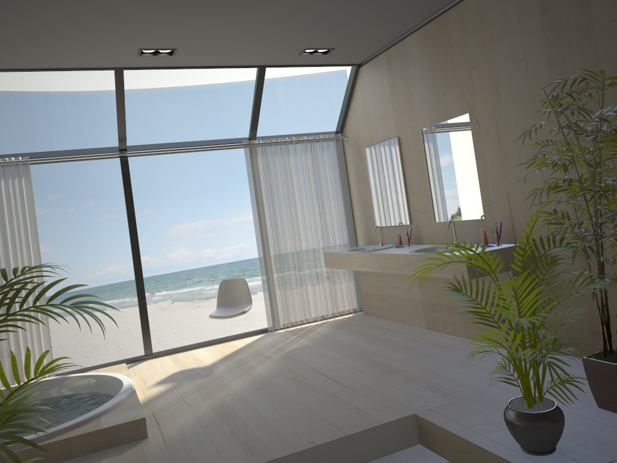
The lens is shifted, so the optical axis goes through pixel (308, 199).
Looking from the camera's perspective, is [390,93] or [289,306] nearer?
[390,93]

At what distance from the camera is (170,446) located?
305cm

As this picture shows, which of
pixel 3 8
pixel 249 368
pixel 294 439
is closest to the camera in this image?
pixel 294 439

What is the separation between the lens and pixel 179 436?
318 cm

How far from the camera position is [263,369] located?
14.3 ft

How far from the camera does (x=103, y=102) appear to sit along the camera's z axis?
15.1 metres

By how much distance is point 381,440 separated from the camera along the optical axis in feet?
9.63

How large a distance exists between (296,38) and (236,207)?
1160 cm

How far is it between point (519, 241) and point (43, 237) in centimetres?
1429

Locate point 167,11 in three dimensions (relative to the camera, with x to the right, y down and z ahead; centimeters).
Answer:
(-99, -132, 374)

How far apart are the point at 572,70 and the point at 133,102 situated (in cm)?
1394

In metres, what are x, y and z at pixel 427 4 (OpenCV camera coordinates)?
(0.96, -1.57, 4.30)

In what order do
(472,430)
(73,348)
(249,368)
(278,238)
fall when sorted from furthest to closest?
(73,348) > (278,238) > (249,368) > (472,430)

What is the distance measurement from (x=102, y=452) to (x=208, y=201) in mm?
12919

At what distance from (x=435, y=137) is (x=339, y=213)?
1.74m

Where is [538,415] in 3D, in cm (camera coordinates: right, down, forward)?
(100, 94, 233)

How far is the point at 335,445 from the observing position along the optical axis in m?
2.83

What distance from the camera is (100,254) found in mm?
14777

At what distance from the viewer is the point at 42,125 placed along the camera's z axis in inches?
567

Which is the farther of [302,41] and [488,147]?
[302,41]

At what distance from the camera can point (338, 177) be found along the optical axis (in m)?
6.20

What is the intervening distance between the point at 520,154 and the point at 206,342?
11.8 feet

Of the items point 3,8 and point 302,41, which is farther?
point 302,41
